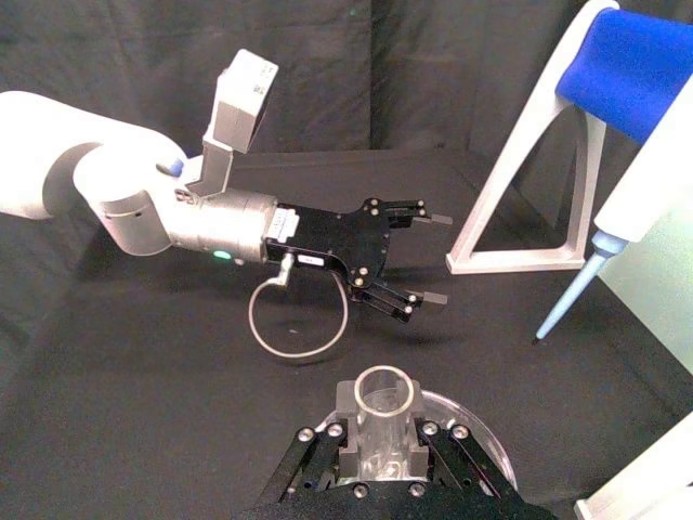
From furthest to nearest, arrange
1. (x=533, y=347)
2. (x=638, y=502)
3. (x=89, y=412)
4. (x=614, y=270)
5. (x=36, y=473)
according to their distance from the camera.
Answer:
1. (x=614, y=270)
2. (x=533, y=347)
3. (x=89, y=412)
4. (x=36, y=473)
5. (x=638, y=502)

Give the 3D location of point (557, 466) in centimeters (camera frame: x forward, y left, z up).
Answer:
(32.7, -16.4, -15.9)

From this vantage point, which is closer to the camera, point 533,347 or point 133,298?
point 533,347

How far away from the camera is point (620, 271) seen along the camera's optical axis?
0.83m

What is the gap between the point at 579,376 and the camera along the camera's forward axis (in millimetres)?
390

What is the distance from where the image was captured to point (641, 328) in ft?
1.42

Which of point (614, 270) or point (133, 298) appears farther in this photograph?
point (614, 270)

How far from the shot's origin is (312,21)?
24.77 inches

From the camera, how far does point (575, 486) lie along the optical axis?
0.32m

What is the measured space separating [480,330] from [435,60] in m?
0.48

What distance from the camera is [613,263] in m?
0.85

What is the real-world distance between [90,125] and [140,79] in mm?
364

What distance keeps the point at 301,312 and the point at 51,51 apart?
1.893 feet

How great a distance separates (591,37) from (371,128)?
448 millimetres

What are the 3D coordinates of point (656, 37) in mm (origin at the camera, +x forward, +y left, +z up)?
(287, -211, 152)

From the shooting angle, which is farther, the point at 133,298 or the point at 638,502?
the point at 133,298

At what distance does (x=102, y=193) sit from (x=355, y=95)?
497mm

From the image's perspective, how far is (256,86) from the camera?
230 millimetres

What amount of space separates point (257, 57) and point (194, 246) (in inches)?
6.58

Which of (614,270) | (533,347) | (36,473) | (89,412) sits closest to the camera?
(36,473)

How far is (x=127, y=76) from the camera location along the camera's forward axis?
25.96 inches

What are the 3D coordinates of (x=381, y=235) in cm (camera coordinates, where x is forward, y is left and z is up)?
(35.0, -2.9, 2.1)

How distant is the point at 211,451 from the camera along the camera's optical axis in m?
0.32
